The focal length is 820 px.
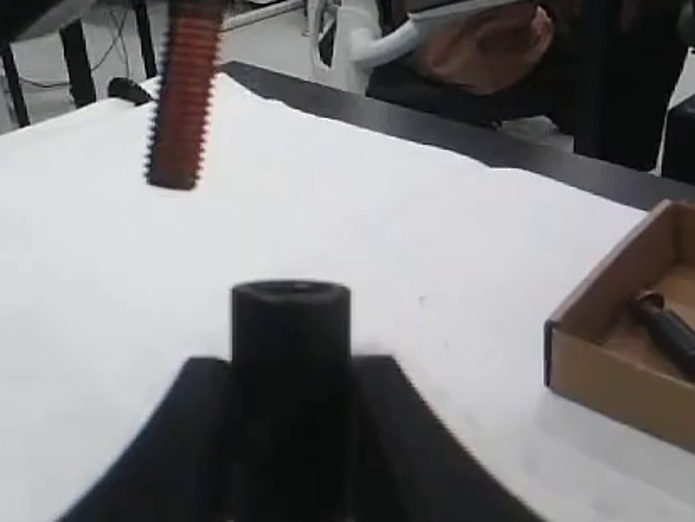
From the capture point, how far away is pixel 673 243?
50.8cm

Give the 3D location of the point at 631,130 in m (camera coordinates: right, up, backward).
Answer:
(0.551, 0.255, -1.638)

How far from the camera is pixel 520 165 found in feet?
2.120

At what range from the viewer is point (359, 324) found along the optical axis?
48.1cm

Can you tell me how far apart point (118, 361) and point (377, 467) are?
0.390 meters

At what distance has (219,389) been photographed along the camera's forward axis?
105mm

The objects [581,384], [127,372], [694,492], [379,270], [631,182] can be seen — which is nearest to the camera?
[694,492]

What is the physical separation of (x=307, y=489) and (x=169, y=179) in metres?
0.050

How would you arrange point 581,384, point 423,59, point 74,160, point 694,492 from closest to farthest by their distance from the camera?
point 694,492, point 581,384, point 74,160, point 423,59

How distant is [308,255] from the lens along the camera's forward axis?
54.8 cm

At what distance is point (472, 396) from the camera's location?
42.4cm

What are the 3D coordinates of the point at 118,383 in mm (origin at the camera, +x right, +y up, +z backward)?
(-123, -66, -445)

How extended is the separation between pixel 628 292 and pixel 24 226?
418 millimetres

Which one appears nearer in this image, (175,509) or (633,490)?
(175,509)

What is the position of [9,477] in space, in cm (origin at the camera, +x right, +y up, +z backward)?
(-15.9, -10.1, -39.1)

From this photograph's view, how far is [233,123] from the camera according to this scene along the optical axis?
75.3 cm

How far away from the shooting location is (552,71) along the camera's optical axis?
1.613 metres

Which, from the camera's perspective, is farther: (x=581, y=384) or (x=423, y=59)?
(x=423, y=59)

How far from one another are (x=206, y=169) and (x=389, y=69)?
102.0 centimetres

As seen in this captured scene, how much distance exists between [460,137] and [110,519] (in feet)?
2.119

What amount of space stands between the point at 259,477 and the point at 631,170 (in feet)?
1.867

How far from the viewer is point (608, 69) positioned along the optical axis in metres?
1.465

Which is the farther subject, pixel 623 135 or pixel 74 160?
pixel 623 135
